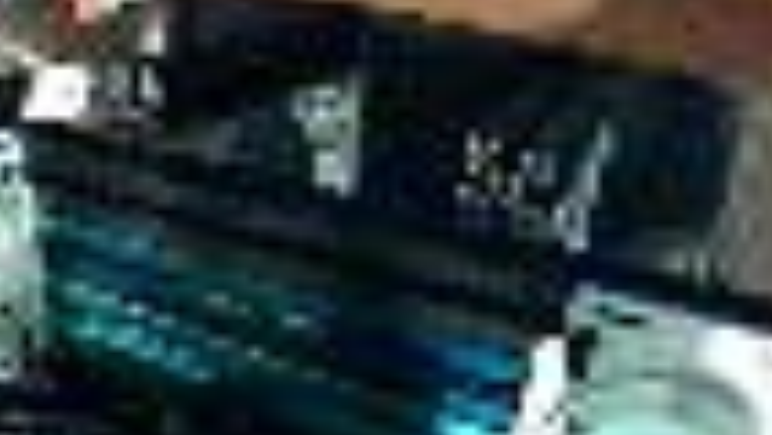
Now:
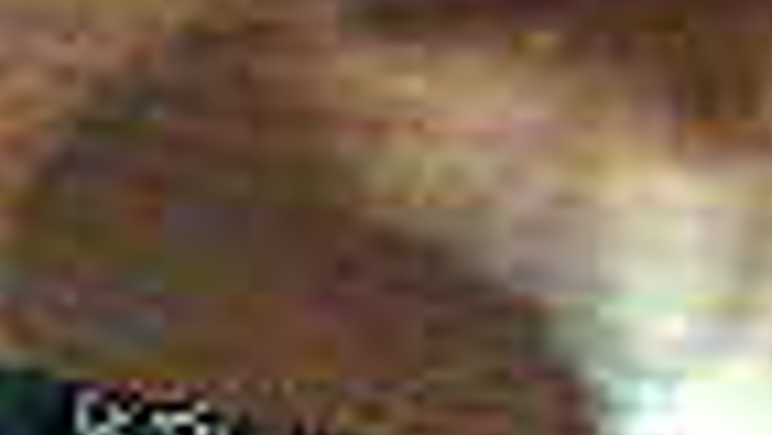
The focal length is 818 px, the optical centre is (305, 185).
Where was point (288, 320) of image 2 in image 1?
[715, 22]
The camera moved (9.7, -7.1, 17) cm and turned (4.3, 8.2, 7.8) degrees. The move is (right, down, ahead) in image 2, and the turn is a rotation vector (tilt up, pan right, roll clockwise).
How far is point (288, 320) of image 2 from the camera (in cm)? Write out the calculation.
Same point in image 1: (715, 22)
Lens distortion: too large to triangulate
Depth by eye ~ 11.5 cm
